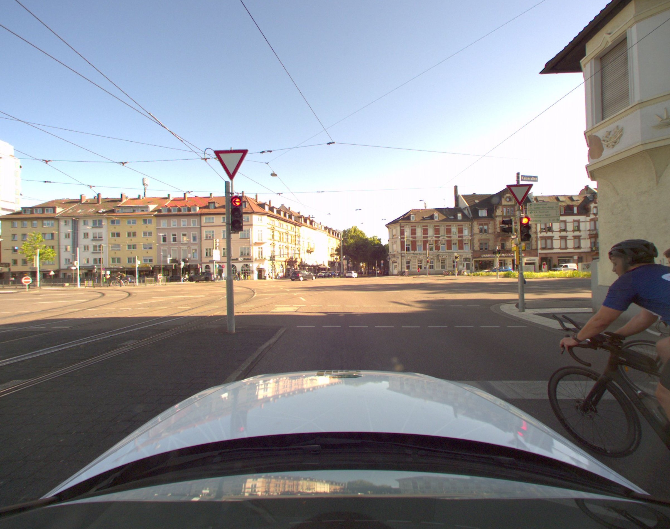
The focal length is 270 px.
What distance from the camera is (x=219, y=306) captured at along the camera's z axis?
1097 cm

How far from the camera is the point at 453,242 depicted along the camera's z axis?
57486 mm

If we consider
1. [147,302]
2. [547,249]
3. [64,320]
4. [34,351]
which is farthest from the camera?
[547,249]

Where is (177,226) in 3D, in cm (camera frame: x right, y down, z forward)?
(-3397, -810, 5847)

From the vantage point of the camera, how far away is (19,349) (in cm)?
505

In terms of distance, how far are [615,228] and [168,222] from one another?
222 ft

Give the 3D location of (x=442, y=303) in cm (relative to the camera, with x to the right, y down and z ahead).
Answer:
(448, 162, 1118)

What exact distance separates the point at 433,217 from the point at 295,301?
53.3m

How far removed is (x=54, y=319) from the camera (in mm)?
8602

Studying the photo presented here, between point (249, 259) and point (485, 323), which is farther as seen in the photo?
point (249, 259)

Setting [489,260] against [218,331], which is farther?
[489,260]

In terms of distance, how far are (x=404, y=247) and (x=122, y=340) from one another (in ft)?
183

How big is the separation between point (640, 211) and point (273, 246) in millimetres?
60320

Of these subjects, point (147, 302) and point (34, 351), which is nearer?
point (34, 351)

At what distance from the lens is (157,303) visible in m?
12.7

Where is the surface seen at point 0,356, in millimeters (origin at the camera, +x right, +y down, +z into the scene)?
(-5886, 1594, 4744)

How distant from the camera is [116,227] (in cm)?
5865

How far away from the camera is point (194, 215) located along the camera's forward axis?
58.3 meters

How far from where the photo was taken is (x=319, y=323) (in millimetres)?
7581

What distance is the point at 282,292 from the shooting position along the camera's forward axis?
17203 millimetres

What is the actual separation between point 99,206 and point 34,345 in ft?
247

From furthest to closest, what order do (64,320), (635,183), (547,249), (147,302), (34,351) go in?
(547,249) → (147,302) → (64,320) → (635,183) → (34,351)

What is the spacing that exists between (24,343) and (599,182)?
47.0 ft
